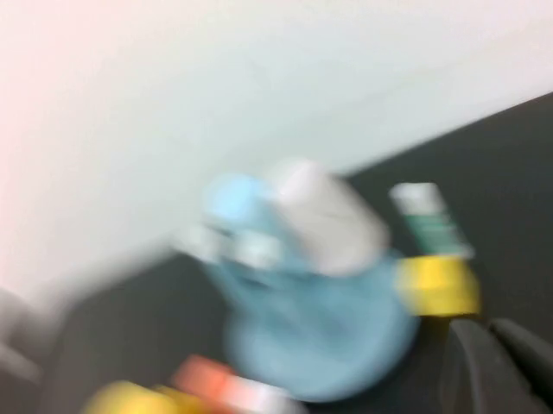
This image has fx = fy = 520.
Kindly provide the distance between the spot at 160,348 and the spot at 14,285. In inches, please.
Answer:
15.3 inches
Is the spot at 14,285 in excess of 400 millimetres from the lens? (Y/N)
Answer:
Y
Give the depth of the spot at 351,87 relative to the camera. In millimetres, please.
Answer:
561 millimetres
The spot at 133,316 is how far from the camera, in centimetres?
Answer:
64.2 centimetres
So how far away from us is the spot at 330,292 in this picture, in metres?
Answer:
0.474 metres
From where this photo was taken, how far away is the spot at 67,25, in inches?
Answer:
21.5 inches
